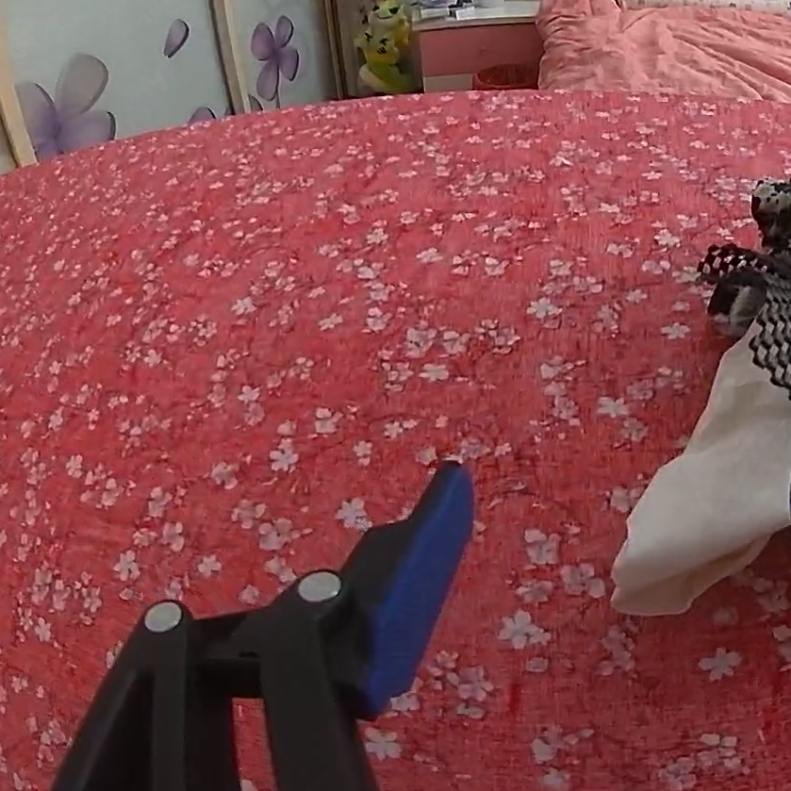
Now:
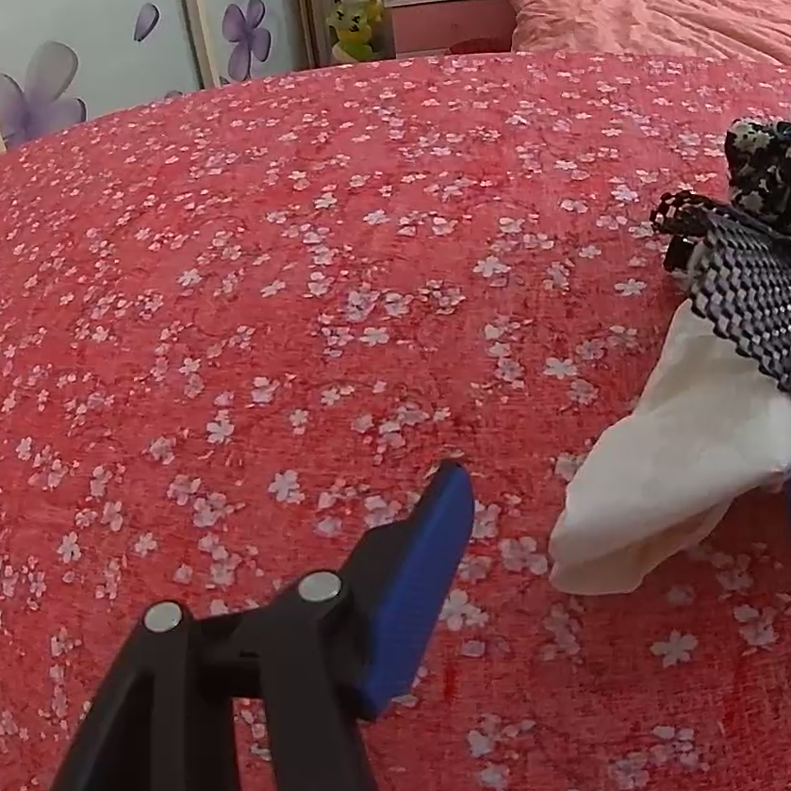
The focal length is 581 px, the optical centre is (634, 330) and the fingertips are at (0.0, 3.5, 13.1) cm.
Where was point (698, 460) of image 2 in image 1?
[746, 497]
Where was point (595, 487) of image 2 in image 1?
[654, 521]
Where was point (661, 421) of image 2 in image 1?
[713, 461]
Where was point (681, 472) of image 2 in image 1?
[731, 508]
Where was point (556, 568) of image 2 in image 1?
[617, 592]
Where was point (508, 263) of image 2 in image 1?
[560, 305]
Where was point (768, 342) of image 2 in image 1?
out of view
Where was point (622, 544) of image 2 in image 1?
[676, 571]
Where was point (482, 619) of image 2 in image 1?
[545, 638]
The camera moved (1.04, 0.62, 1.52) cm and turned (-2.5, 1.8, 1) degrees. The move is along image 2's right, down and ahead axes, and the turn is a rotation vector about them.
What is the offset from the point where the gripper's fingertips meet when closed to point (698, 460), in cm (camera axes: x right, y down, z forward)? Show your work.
In image 1: (746, 497)
Lens distortion: too large to triangulate
Depth by eye ≈ 12.5 cm
Right of the camera = (x − centre x) × depth / focal length = (698 − 634) × 12.5 / 581 = 1.4 cm
Down from the camera = (y − centre y) × depth / focal length = (460 − 330) × 12.5 / 581 = 2.8 cm
Offset = (right, down, depth) − fingertips = (1.4, 2.8, 12.5) − (0.0, 3.5, 13.1) = (1.4, -0.7, -0.6) cm
Between the fingers? yes
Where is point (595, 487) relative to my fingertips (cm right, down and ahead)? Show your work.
In image 1: (654, 521)
Lens distortion: small
With the camera's turn undone = (654, 521) rotated by (2.5, -1.8, -1) degrees = (639, 493)
Shift in x = 639 − 595 = 44 px
Pixels from centre = 639 − 634 = 5 px
Depth = (focal length × move right − pixels from centre × move ahead) / shift = (581 × 1.04 − 5 × 1.52) / 44 = (604.24 − 7.6) / 44 = 596.64 / 44 = 13.6 cm
Right of the camera ≈ -0.9 cm
Down from the camera ≈ 3.8 cm
Offset = (right, down, depth) − fingertips = (-0.9, 3.8, 13.6) − (0.0, 3.5, 13.1) = (-0.9, 0.3, 0.5) cm
Between the fingers? yes
